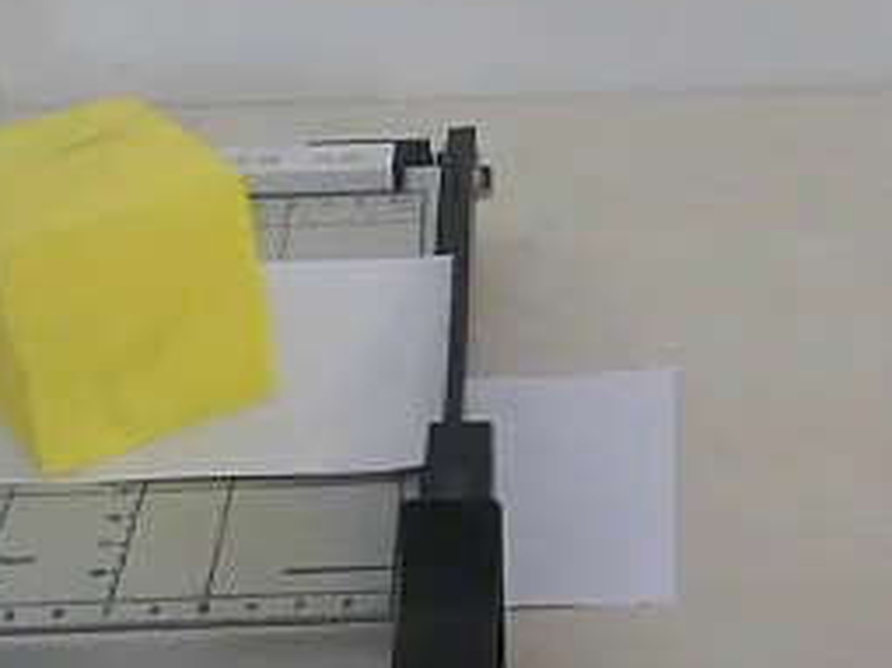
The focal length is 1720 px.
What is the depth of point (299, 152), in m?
0.53
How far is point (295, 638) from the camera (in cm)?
35.9
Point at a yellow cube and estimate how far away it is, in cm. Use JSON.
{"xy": [89, 236], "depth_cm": 37.9}
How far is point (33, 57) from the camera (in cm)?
65.5
